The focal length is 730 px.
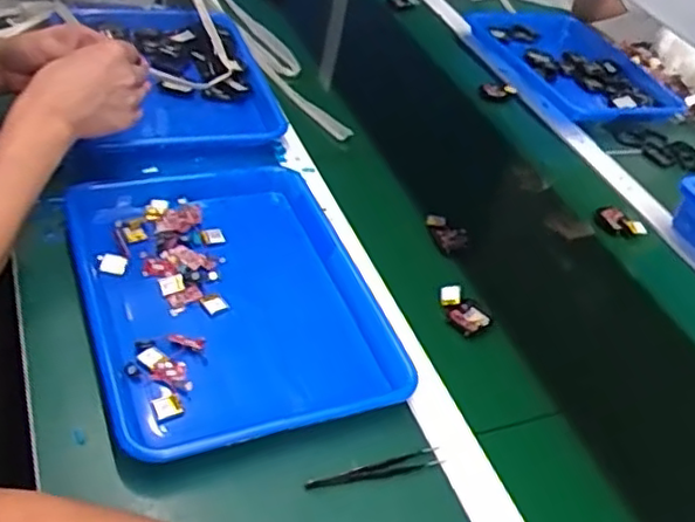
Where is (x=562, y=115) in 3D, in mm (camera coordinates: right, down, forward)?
(319, -216, 1086)

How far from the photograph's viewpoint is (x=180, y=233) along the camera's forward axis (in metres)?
0.715

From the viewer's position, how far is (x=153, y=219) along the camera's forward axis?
2.372ft

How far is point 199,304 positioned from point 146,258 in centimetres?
7.0

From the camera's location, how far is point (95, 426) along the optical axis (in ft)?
2.312

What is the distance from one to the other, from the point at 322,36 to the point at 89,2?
71.0 centimetres

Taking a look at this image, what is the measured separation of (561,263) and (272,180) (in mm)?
914

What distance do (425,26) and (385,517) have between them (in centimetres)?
90.5

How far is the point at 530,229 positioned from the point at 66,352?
1176mm

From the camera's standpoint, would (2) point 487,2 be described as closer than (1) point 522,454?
No

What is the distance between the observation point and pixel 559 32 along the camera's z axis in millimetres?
1245

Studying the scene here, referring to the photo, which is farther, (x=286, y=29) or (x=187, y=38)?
(x=286, y=29)

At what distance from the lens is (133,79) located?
67.8 centimetres

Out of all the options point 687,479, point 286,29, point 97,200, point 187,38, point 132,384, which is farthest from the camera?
point 286,29

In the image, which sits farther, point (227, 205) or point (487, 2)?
point (487, 2)

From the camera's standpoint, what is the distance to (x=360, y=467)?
22.15 inches

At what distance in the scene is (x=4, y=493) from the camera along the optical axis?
16.83 inches

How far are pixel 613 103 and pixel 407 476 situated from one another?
691 millimetres

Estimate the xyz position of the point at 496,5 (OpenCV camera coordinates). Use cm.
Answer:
(27.7, -47.4, 135.7)

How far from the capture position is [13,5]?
967 millimetres

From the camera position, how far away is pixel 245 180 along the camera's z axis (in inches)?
30.60

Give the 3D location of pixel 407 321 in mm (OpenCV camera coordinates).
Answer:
(60, 60, 731)

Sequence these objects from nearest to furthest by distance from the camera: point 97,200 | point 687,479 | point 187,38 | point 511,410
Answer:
point 511,410 < point 97,200 < point 187,38 < point 687,479
